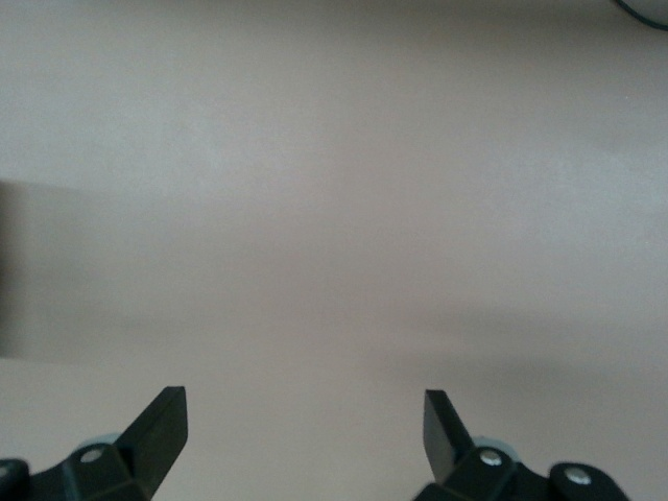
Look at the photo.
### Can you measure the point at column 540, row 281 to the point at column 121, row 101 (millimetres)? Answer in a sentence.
That's roughly 613 millimetres.

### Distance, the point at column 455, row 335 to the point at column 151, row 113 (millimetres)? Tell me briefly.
Straight line: 510 millimetres.

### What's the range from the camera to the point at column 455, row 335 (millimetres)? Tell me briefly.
Approximately 554 millimetres.

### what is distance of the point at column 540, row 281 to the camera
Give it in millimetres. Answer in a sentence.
I'd say 542 millimetres.

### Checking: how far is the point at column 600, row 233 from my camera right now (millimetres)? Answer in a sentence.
I'd estimate 533 millimetres.

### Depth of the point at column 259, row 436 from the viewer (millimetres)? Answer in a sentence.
It's 579 millimetres away.

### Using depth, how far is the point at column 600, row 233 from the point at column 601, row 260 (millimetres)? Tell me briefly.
37 millimetres

